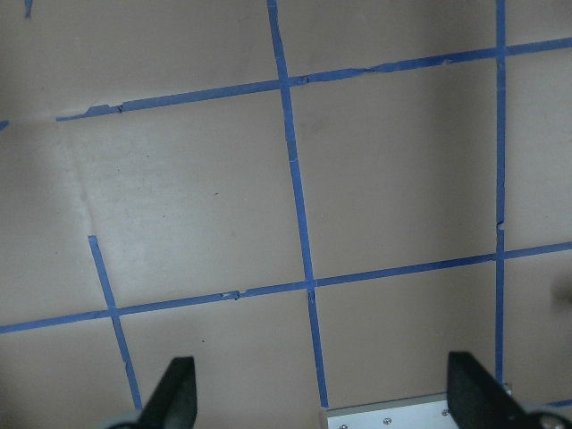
Can you tell how far the spot at pixel (356,210) is from the camera (centimeters)? It's roughly 49.1 cm from the lens.
The spot at pixel (350,20) from the spot at pixel (356,210), distance (centimeters)? Estimated: 20.7 cm.
What's the distance from my viewpoint to the spot at pixel (6,273) (centimeters)? I'd estimate 49.7 cm.
i need the depth for the spot at pixel (350,20)
Report lengths in centimeters. Somewhere near 43.4 cm.
Estimate the distance that separates the spot at pixel (233,70) and the spot at pixel (141,347). Report lengths in centimeters. Around 36.0 cm, point to point.
Next, the distance between the spot at pixel (378,262) and the spot at pixel (6,273). Report lengths in centimeters. 44.9 cm or so.
